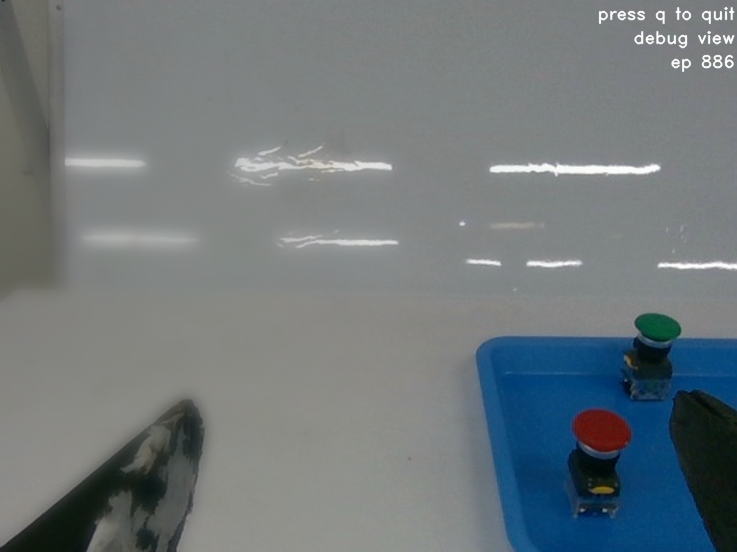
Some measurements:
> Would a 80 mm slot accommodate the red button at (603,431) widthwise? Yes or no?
Yes
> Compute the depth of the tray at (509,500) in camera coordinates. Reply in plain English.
I'd say 393 mm.
